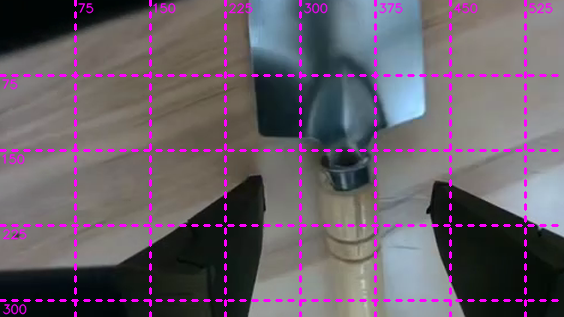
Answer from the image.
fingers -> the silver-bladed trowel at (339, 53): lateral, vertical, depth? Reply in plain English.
About 0.6 cm to the left, 4.2 cm up and 0.9 cm forward.
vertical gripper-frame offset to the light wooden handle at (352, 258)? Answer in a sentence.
Move 2.7 cm down.
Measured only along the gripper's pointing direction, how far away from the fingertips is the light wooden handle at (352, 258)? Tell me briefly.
Looks like 0.8 cm.
